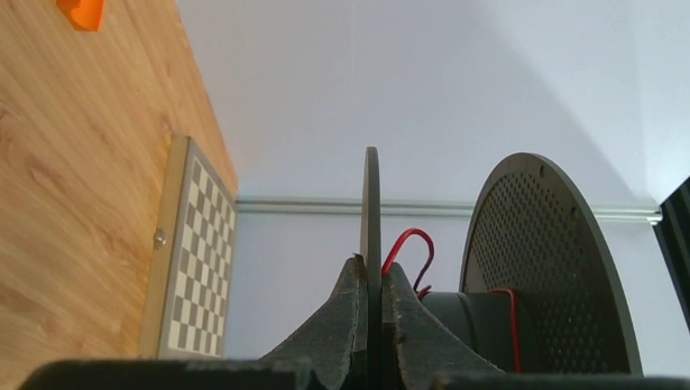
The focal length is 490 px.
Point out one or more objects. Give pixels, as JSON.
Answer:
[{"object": "cable", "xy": [417, 233]}]

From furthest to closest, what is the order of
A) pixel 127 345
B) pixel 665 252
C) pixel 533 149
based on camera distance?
pixel 665 252
pixel 533 149
pixel 127 345

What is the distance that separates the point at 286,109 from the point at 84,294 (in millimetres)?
472

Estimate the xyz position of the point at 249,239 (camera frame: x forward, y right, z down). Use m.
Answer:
(1.042, -0.200, 0.095)

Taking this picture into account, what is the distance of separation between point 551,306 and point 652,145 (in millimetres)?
895

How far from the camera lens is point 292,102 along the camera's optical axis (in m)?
0.820

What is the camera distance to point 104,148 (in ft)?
1.591

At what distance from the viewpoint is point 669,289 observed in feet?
3.159

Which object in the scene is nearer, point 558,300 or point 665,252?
point 558,300

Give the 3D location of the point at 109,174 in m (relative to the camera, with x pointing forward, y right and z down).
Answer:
(0.495, -0.231, -0.020)

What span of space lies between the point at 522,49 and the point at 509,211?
1.936 ft

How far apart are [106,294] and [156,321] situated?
9.8 cm

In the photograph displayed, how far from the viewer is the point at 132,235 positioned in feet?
1.800

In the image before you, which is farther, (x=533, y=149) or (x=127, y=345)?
(x=533, y=149)

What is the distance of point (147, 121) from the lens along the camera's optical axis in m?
0.582

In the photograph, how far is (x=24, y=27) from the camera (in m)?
0.371

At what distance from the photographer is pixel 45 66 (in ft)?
1.293

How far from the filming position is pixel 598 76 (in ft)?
2.446
